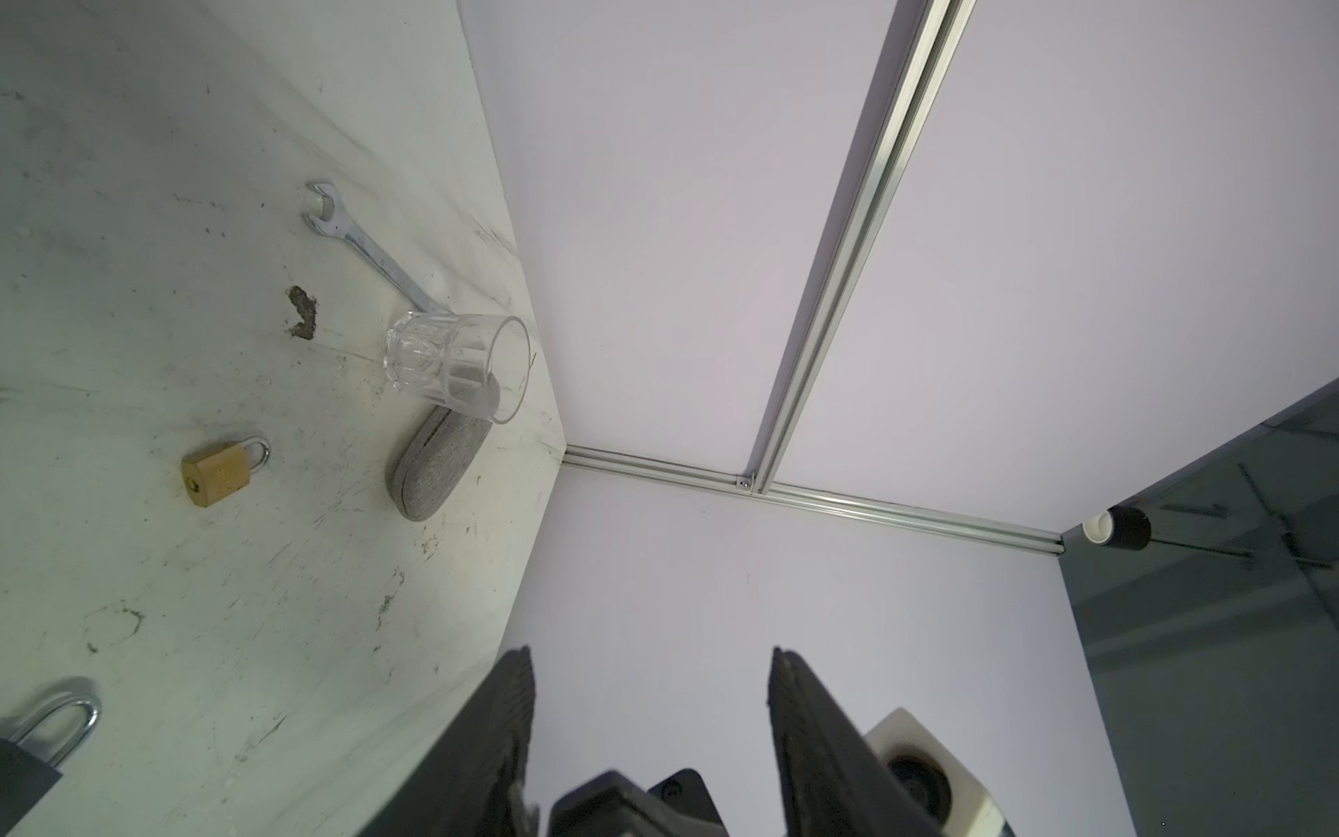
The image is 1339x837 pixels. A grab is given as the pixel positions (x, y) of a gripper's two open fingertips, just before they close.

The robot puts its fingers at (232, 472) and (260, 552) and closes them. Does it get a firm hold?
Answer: No

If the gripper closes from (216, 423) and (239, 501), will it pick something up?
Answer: Yes

